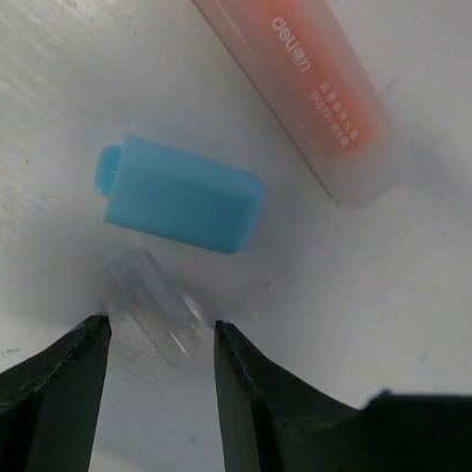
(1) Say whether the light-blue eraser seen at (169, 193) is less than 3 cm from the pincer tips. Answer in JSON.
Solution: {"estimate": false}
